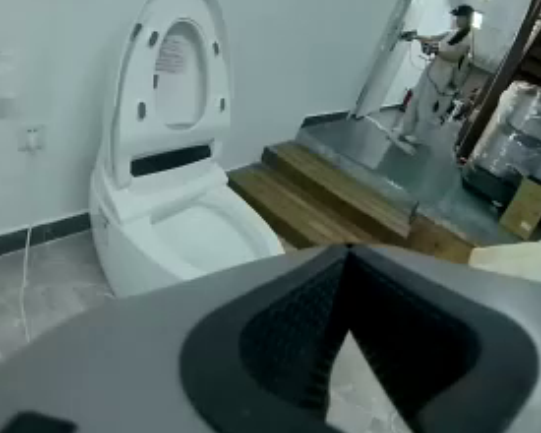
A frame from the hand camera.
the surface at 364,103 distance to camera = 2.78 metres
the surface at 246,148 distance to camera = 1.72 metres
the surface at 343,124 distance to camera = 2.53 metres
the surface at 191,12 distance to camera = 0.73 metres
